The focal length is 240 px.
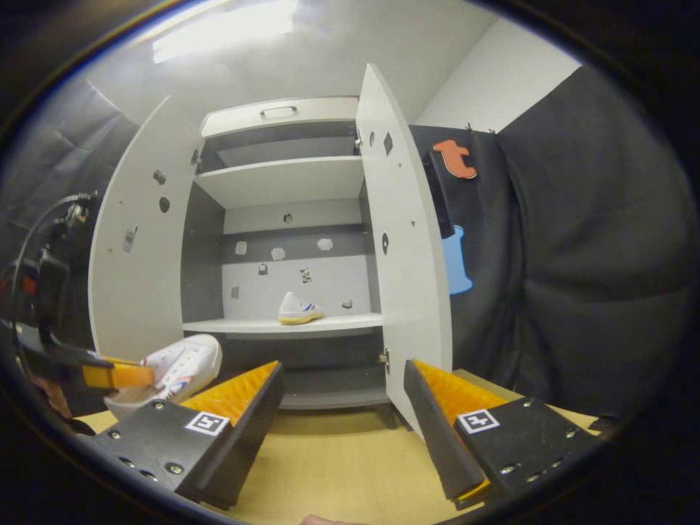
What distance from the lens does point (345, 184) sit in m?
0.719

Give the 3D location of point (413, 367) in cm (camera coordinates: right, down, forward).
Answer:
(4.1, 7.5, 13.0)

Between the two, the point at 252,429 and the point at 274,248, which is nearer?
the point at 252,429

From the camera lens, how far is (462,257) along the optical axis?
0.891 m

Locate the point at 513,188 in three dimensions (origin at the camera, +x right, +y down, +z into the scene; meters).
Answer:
(0.839, -0.434, 0.926)

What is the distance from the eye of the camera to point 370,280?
0.704m

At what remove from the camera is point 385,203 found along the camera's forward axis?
1.294ft

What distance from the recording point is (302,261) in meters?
0.774

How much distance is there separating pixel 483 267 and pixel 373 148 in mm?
753

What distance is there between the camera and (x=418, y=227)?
0.263m

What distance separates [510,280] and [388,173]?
34.72 inches

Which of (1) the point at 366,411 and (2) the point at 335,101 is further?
(2) the point at 335,101

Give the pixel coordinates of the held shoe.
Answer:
[179, 368]

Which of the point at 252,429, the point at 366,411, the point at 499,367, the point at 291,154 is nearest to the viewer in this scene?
the point at 252,429

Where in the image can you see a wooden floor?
(335, 459)

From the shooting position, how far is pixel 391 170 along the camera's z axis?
1.118 ft

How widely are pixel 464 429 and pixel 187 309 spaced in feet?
2.060

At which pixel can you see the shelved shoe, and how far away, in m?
(299,309), 0.481 m

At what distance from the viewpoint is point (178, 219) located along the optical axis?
44.6 centimetres

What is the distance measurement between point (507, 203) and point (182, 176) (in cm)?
127.3
